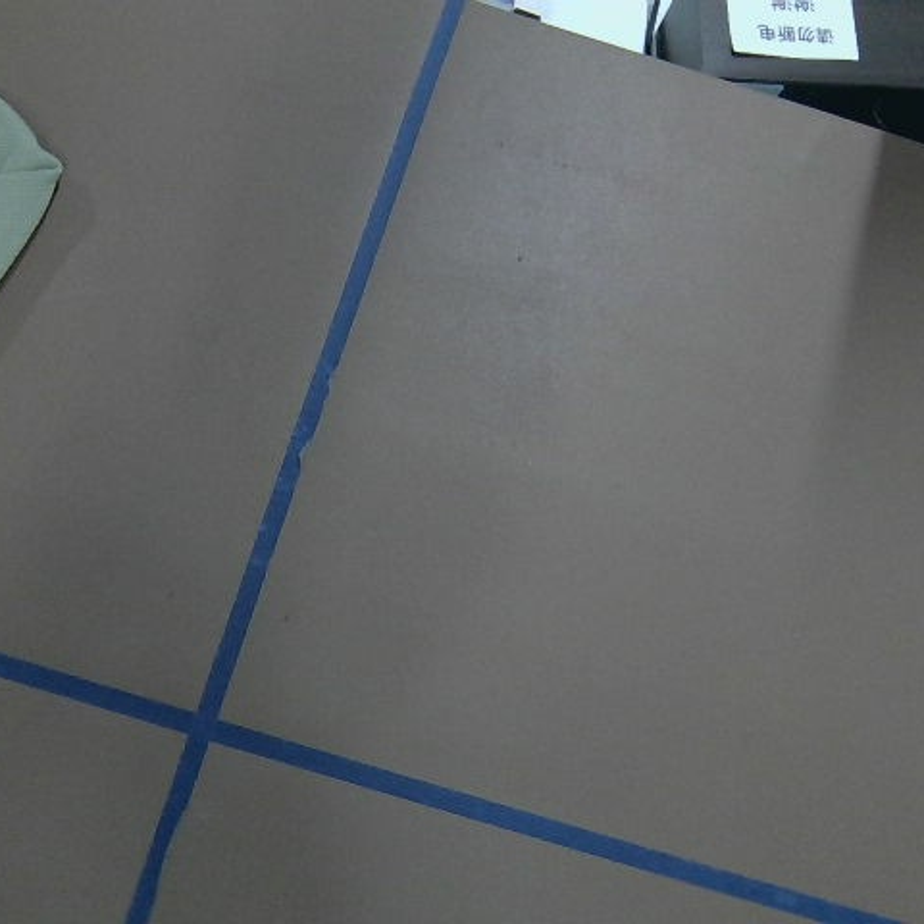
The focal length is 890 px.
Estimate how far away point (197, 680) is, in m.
0.407
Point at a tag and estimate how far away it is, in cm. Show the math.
Location: (817, 29)
Endpoints: (730, 29), (855, 29)
Size in the image = 855 - 730 = 125 px
Real size ≈ 7.9 cm
Distance from the camera = focal length · real size / size in the image = 890 · 7.9 / 125 = 56.2 cm
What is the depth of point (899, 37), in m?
0.539
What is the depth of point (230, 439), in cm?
42.9
